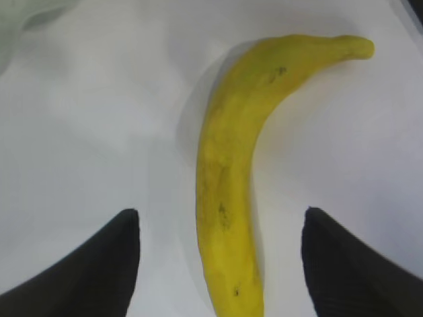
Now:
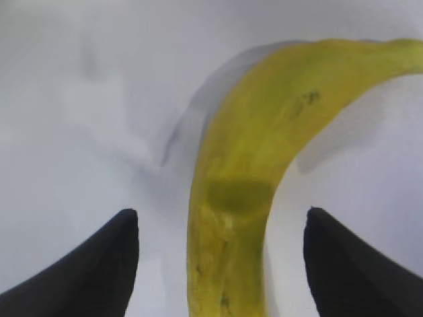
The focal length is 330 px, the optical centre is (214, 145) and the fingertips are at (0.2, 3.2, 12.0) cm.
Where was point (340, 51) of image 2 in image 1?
[300, 42]
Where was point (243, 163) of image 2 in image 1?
[235, 113]
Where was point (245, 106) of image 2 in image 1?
[237, 76]
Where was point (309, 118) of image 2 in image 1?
[279, 84]
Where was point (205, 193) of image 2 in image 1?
[209, 131]
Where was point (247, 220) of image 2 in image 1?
[238, 152]
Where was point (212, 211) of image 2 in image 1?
[214, 144]
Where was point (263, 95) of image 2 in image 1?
[249, 69]
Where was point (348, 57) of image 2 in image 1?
[306, 46]
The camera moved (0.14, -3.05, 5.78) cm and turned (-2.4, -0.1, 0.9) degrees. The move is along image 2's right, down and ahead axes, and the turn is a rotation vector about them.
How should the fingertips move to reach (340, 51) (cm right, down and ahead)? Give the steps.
Same point in image 1: (300, 42)
Lens distortion: small
Without the rotation = (300, 42) rotated by (2.4, 0.1, -0.9) degrees = (300, 25)
Parallax in x = 300 - 340 = -40 px
Pixels from centre = 300 - 214 = 86 px
Depth = (focal length · move right - pixels from centre · move ahead) / parallax = (330 · 0.14 - 86 · 5.78) / (-40) = (46.2 - 497.08) / (-40) = -450.88 / (-40) = 11.3 cm
Right of the camera = (x - centre x) · depth / focal length = (340 - 214) · 11.3 / 330 = 4.3 cm
Down from the camera = (y - centre y) · depth / focal length = (51 - 145) · 11.3 / 330 = -3.2 cm
Offset = (right, down, depth) - fingertips = (4.3, -3.2, 11.3) - (0.2, 3.2, 12.0) = (4.1, -6.4, -0.7) cm
If I closed now, would that point be between the fingertips? no
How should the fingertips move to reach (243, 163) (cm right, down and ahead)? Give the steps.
Same point in image 1: (235, 113)
Lens distortion: small
Without the rotation = (235, 113) rotated by (2.4, 0.1, -0.9) degrees = (235, 99)
Parallax in y = 99 - 163 = -64 px
Pixels from centre = 99 - 145 = -46 px
Depth = (focal length · move down - pixels from centre · move ahead) / parallax = (330 · (-3.05) - (-46) · 5.78) / (-64) = (-1006.5 - (-265.88)) / (-64) = -740.62 / (-64) = 11.6 cm
Right of the camera = (x - centre x) · depth / focal length = (243 - 214) · 11.6 / 330 = 1.0 cm
Down from the camera = (y - centre y) · depth / focal length = (163 - 145) · 11.6 / 330 = 0.6 cm
Offset = (right, down, depth) - fingertips = (1.0, 0.6, 11.6) - (0.2, 3.2, 12.0) = (0.8, -2.6, -0.4) cm
If I closed now, would that point be between the fingertips? no
